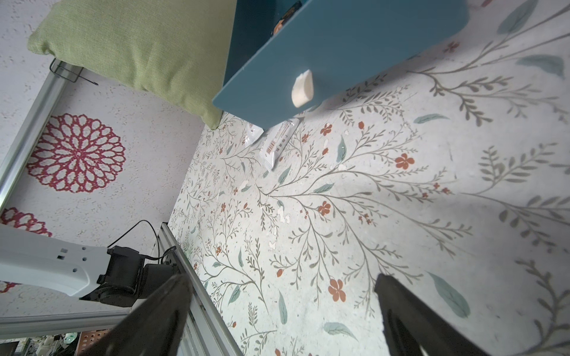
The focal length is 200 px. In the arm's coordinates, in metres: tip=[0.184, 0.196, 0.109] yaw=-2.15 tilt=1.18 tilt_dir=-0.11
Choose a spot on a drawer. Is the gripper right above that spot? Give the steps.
Drawer: at (343, 39)
Spot straight below the gripper: (381, 290)
Error right in the picture ≈ 0.053 m (measured parallel to the ground, though from here the point appears left of the landing spot)
Error up in the picture ≈ 0.125 m
Picture right, in the arm's axes = (cos(yaw), sin(yaw)) = (cos(-2.15), sin(-2.15)) = (-0.547, -0.837)
Picture up, in the arm's axes = (-sin(yaw), cos(yaw)) = (0.837, -0.547)
Move = error right × picture right + error up × picture up = 0.053 × (-0.547, -0.837) + 0.125 × (0.837, -0.547) = (0.076, -0.113) m
New position = tip + move = (0.184, 0.196) + (0.076, -0.113) = (0.260, 0.083) m
Distance to move = √(0.076² + (-0.113)²) = 0.136 m
Lined up (within 0.02 m)? 0.136 ≥ 0.02, so no
